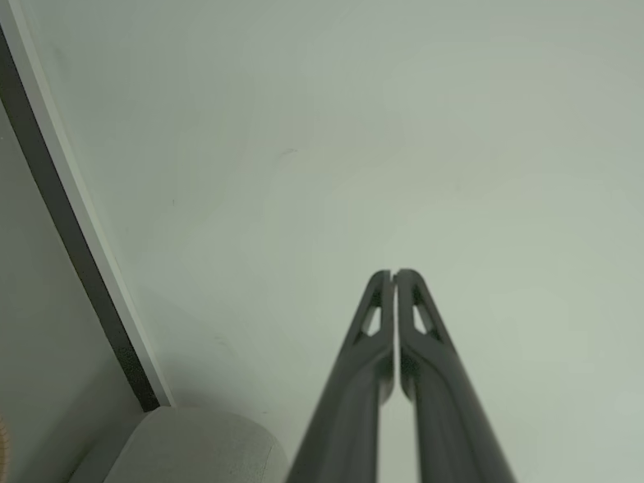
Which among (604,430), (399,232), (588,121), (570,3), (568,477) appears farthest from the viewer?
(568,477)

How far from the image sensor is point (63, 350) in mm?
701

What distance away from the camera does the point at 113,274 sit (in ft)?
2.344

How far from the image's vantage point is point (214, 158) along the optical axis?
593 mm

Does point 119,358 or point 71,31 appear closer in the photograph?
point 71,31

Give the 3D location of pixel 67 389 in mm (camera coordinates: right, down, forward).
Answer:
(-413, 244, 707)

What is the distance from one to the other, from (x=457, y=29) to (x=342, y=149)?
20.7cm

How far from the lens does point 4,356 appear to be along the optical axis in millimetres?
599

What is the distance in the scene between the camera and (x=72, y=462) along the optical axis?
2.324ft

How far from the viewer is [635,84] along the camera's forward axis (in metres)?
0.451

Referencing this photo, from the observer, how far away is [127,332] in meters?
0.773

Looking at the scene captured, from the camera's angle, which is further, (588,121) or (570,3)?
(588,121)

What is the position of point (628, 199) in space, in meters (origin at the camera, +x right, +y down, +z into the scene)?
(0.447, -0.063, 0.523)

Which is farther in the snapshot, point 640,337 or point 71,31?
point 640,337

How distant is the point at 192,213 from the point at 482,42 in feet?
1.548

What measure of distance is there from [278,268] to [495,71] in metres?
0.431

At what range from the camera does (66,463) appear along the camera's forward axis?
69.6cm

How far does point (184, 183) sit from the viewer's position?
0.621 metres

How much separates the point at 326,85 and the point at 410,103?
0.110m

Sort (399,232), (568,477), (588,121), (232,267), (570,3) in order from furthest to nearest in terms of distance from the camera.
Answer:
(568,477) > (232,267) > (399,232) > (588,121) > (570,3)

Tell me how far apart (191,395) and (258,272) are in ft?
1.196

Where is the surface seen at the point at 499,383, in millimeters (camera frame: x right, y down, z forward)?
(348, 281, 741)

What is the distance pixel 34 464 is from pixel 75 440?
3.24 inches
